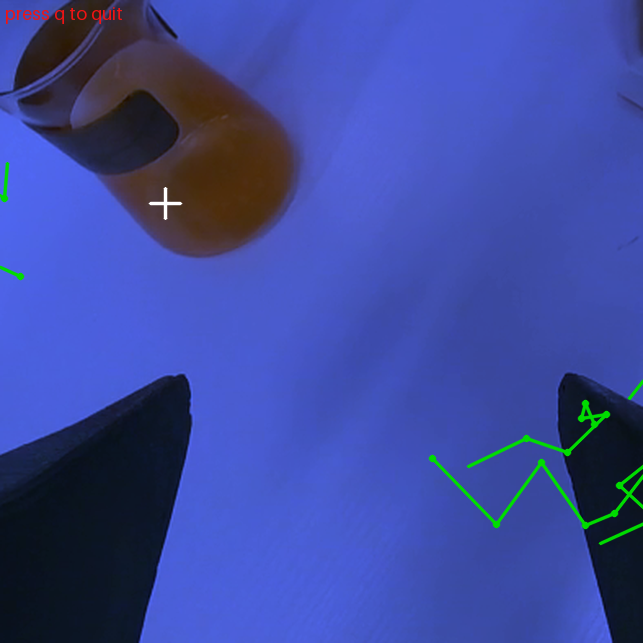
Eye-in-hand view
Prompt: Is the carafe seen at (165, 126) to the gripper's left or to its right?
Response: Left, that's it.

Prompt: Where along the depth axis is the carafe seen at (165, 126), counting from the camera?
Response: 25.7 cm, roughly.

